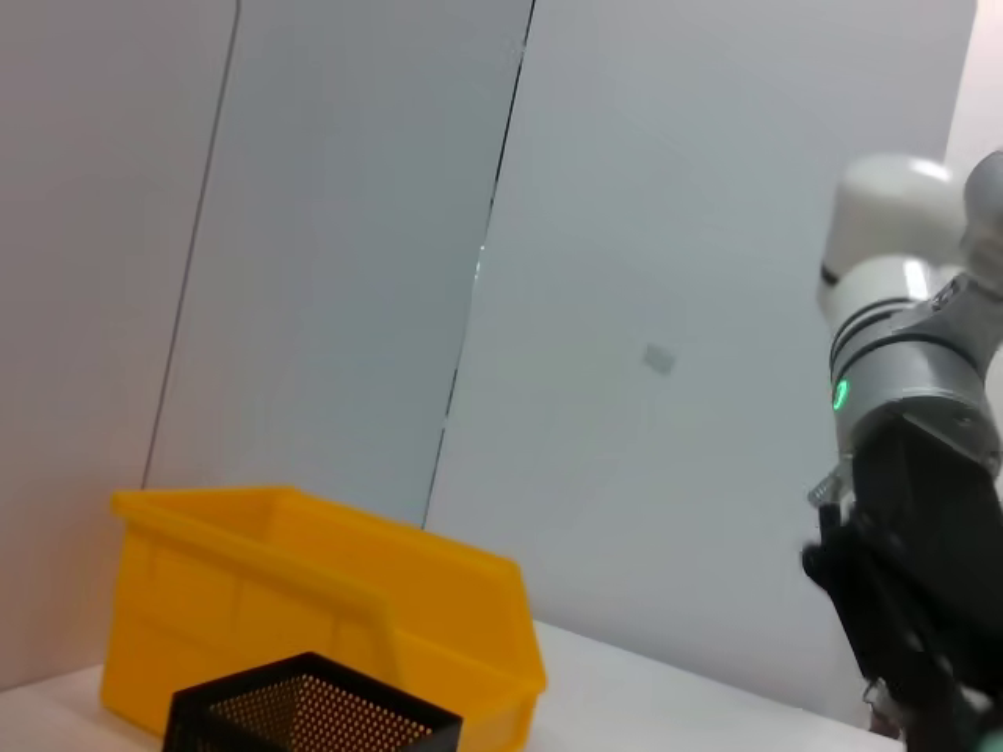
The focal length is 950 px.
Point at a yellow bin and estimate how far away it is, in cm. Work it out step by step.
Position in the image: (238, 580)
Edge pixels: (116, 605), (532, 629)
Span in the image = sqrt((532 - 116)^2 + (629 - 605)^2) = 417 px
Physical span: about 22.9 cm
Distance = focal length * physical span / span in the image = 950 * 22.9 / 417 = 52.2 cm
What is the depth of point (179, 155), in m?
0.566
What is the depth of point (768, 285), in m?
0.875
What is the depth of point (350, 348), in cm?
77.7
